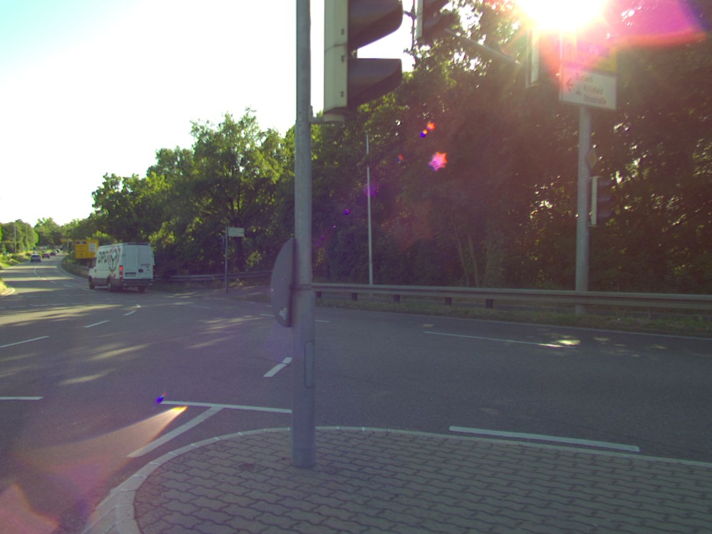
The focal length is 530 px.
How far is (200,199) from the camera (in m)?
30.4

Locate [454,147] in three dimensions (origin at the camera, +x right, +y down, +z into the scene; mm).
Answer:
(3250, -3943, 18534)

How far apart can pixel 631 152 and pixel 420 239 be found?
8.19 meters

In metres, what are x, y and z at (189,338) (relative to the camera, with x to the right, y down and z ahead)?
(-3.30, 1.38, 10.33)

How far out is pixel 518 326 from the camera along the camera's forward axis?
41.5ft

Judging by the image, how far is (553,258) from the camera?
74.6 ft

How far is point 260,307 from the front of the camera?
17978 millimetres

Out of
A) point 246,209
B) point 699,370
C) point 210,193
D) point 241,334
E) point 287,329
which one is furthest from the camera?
point 246,209

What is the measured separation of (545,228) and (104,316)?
15755 millimetres

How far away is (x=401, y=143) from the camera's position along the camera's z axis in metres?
18.2

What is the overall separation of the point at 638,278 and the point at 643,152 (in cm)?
360

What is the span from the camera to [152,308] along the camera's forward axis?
17.0 m

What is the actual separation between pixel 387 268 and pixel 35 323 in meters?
13.6

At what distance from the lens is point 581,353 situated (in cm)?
875

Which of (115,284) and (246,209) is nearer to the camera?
(115,284)

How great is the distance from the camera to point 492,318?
46.9 ft

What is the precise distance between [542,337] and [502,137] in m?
9.49

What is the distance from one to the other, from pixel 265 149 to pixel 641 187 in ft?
72.5

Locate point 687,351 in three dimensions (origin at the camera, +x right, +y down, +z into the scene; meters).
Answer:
(5.25, 1.30, 9.32)

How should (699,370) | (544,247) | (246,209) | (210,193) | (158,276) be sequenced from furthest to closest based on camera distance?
(246,209) > (210,193) > (158,276) > (544,247) > (699,370)

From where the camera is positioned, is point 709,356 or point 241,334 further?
point 241,334

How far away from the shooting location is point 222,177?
98.6ft
